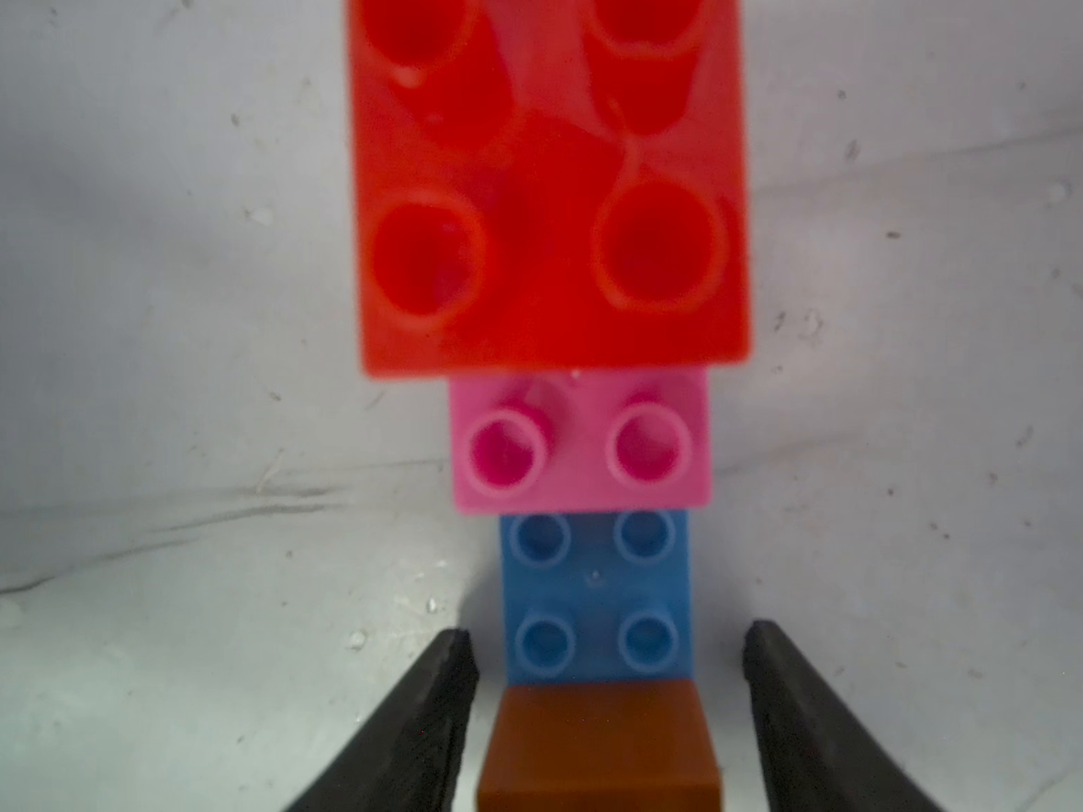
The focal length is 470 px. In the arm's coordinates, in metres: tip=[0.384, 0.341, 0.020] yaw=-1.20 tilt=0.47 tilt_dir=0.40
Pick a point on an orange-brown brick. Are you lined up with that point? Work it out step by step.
Orange-brown brick: pixel (590, 746)
Going straight down, the gripper lands at: (606, 651)
Gap right in the picture ≈ -0.002 m
Gap up in the picture ≈ 0.004 m
Picture right, in the arm's axes = (cos(yaw), sin(yaw)) = (cos(-1.20), sin(-1.20)) = (0.362, -0.932)
Picture up, in the arm's axes = (-sin(yaw), cos(yaw)) = (0.932, 0.362)
Move = gap right × picture right + gap up × picture up = -0.002 × (0.362, -0.932) + 0.004 × (0.932, 0.362) = (0.003, 0.003) m
New position = tip + move = (0.384, 0.341) + (0.003, 0.003) = (0.387, 0.344) m
Length of the move = √(0.003² + 0.003²) = 0.004 m
Lined up (within 0.02 m)? 0.004 < 0.02, so yes
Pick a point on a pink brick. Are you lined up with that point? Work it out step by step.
Pink brick: pixel (595, 440)
Going straight down, the gripper lands at: (606, 651)
Gap right in the picture ≈ -0.001 m
Gap up in the picture ≈ 0.044 m
Picture right, in the arm's axes = (cos(yaw), sin(yaw)) = (cos(-1.20), sin(-1.20)) = (0.362, -0.932)
Picture up, in the arm's axes = (-sin(yaw), cos(yaw)) = (0.932, 0.362)
Move = gap right × picture right + gap up × picture up = -0.001 × (0.362, -0.932) + 0.044 × (0.932, 0.362) = (0.041, 0.017) m
New position = tip + move = (0.384, 0.341) + (0.041, 0.017) = (0.425, 0.358) m
Length of the move = √(0.041² + 0.017²) = 0.044 m
Lined up (within 0.02 m)? 0.044 ≥ 0.02, so no
